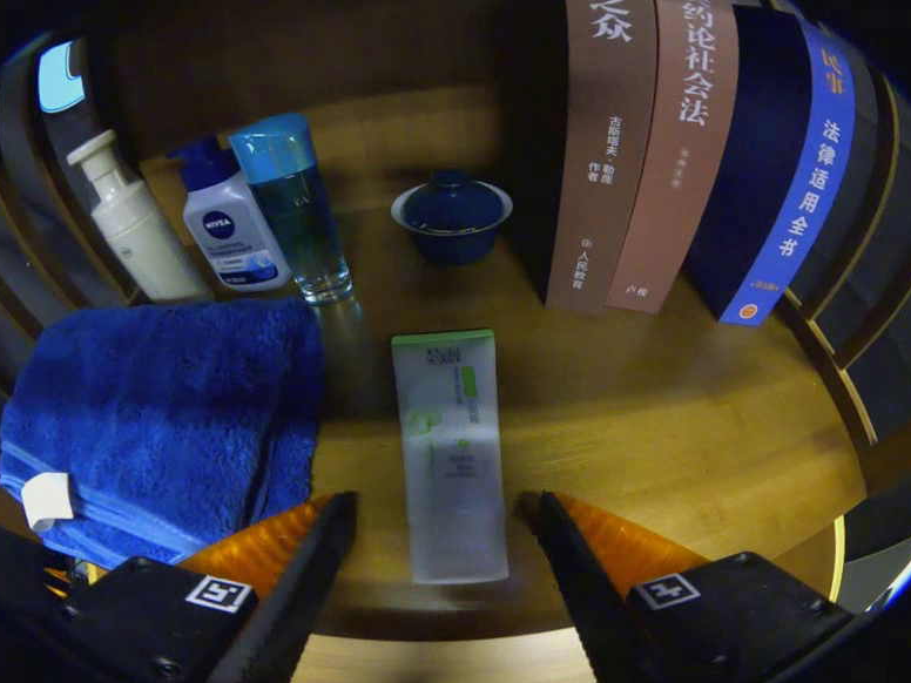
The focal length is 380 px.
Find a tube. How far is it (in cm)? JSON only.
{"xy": [450, 455], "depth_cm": 16.6}
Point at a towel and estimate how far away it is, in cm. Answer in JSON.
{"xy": [168, 432], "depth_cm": 11.8}
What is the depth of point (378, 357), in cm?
21.1
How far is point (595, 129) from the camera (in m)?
0.12
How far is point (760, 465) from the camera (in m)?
0.15
